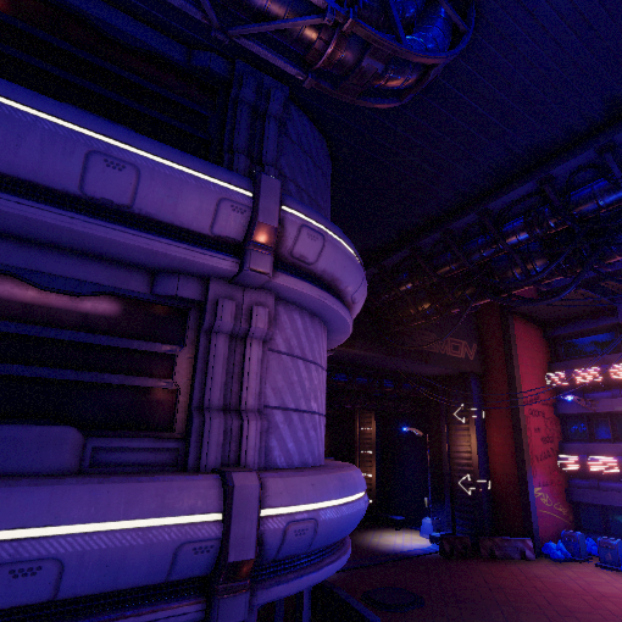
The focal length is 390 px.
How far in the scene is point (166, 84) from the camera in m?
7.62

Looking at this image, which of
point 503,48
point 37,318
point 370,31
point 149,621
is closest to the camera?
point 149,621

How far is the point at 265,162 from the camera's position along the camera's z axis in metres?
7.80

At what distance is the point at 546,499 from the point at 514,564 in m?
4.51

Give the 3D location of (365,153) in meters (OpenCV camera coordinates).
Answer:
(1.51, -4.27, 10.69)

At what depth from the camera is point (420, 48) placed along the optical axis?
19.9 feet

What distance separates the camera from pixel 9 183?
5117 mm

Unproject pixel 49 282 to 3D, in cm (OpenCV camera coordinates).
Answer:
(-360, -38, 568)

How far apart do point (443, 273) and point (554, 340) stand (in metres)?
13.8

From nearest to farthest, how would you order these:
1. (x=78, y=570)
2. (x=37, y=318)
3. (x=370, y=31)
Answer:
1. (x=78, y=570)
2. (x=370, y=31)
3. (x=37, y=318)

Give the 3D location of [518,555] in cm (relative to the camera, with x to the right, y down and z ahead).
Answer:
(990, 1163, 1750)

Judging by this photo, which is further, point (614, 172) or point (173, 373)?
point (614, 172)

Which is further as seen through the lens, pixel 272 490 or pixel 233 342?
pixel 233 342

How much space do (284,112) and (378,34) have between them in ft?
11.8

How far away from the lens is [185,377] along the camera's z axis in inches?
246

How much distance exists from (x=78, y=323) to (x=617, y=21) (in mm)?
10643

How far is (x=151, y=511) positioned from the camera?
178 inches

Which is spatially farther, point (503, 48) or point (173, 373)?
point (503, 48)

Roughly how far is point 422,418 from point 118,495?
23.9 m

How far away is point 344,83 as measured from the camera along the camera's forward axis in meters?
5.72

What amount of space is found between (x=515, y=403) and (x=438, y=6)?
1908 centimetres

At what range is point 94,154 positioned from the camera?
529 cm

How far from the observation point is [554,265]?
11.4 meters
